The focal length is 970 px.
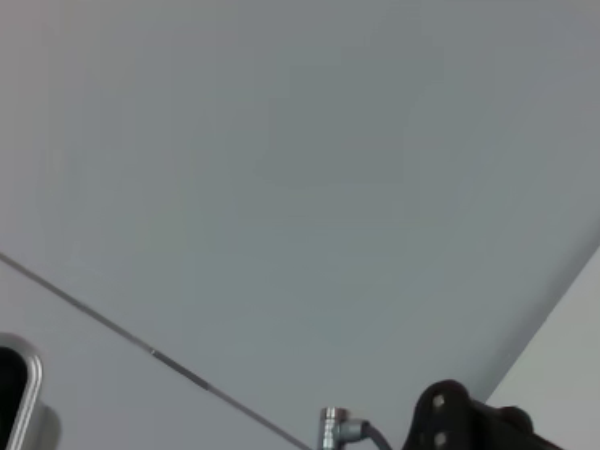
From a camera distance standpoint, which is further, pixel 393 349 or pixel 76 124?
pixel 393 349

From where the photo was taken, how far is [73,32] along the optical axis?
1.921ft

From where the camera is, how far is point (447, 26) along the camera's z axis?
2.105ft

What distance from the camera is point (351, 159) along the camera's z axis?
2.105ft

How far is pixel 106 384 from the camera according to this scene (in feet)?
2.055

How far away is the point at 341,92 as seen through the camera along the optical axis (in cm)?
63.2

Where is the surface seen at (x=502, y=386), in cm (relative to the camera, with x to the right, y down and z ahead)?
(14.3, 11.5, 68.3)

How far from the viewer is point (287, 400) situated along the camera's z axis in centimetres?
65.9

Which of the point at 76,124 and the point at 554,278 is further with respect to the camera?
the point at 554,278

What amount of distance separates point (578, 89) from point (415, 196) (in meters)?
0.139

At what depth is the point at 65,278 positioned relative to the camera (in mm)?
608

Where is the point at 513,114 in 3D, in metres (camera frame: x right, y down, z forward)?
(0.147, -0.076, 0.664)

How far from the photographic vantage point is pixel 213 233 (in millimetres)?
627

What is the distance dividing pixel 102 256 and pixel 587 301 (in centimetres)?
32.6

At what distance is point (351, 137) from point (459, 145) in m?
0.077

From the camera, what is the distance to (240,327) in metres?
0.642

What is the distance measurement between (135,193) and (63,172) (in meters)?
0.044

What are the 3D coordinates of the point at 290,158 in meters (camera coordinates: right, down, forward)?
(-0.006, -0.043, 0.631)

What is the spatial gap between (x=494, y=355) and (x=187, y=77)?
0.292 meters

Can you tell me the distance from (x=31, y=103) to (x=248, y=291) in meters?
0.178

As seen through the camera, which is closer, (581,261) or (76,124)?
(76,124)
